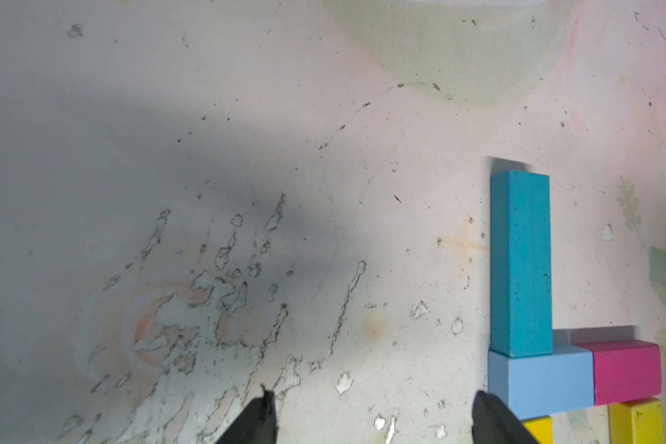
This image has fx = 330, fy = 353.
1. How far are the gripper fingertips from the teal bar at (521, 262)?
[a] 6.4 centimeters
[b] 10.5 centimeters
[b]
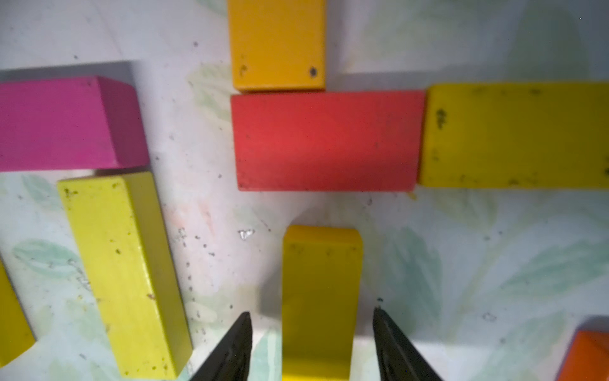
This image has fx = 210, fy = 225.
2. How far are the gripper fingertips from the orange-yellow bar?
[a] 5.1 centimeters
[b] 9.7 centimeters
[b]
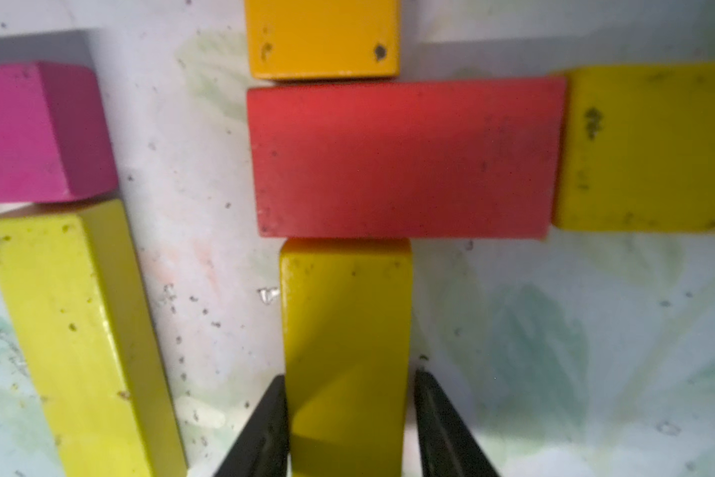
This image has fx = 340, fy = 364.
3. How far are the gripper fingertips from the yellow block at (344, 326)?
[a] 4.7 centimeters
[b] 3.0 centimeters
[b]
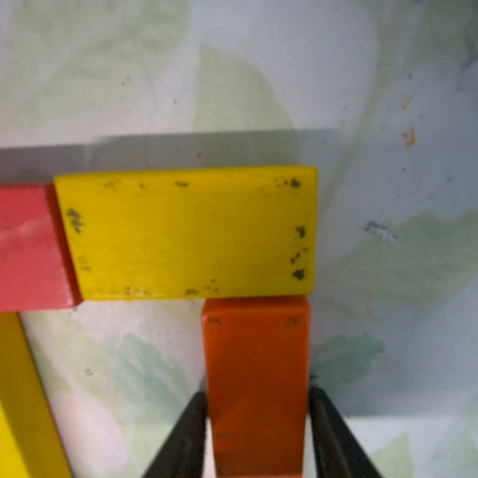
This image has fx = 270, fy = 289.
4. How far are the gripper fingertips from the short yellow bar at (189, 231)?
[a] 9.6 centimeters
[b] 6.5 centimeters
[b]
